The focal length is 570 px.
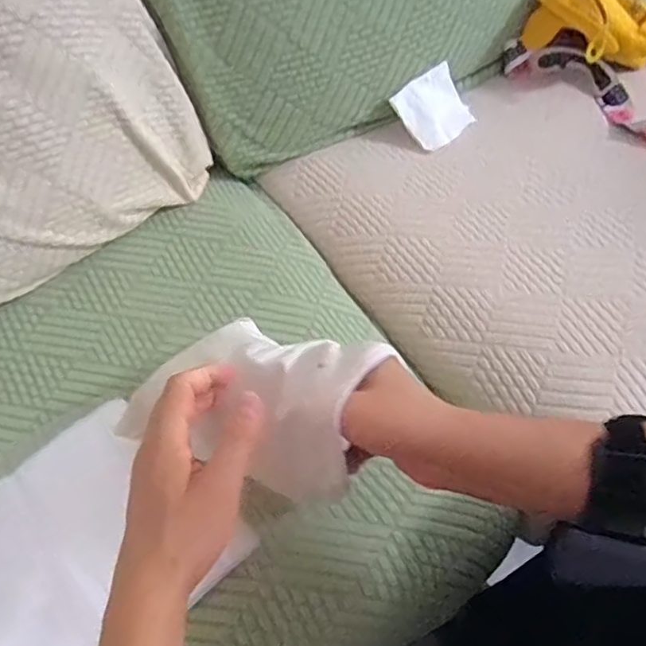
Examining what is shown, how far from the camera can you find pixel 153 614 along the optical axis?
282mm

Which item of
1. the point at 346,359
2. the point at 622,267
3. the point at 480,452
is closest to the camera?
the point at 480,452

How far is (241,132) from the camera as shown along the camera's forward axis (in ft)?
2.38

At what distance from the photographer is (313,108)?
0.73 meters

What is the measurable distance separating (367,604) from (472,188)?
0.49m

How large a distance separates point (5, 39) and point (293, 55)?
0.964 ft

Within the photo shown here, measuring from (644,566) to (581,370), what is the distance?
0.27 meters

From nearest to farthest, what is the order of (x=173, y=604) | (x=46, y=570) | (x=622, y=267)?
(x=173, y=604) → (x=46, y=570) → (x=622, y=267)

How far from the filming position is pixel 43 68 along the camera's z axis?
583mm

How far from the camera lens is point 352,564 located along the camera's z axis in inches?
17.59

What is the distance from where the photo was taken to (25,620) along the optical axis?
420mm

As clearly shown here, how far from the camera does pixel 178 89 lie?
2.252ft

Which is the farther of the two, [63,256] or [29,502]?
[63,256]

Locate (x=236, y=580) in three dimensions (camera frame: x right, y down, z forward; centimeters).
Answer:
(-6.9, 20.7, 43.8)

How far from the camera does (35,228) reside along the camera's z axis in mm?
610

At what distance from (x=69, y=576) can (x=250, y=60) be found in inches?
22.47

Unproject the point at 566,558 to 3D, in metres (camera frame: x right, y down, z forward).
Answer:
(0.134, 0.129, 0.302)

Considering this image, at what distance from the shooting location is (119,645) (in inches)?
10.74

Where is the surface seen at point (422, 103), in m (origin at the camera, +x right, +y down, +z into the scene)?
(0.125, -0.271, 0.767)

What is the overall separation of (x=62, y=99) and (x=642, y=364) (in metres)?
0.62

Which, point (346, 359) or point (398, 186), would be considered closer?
point (346, 359)

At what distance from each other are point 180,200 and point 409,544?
18.98 inches

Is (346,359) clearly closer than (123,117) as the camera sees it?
Yes
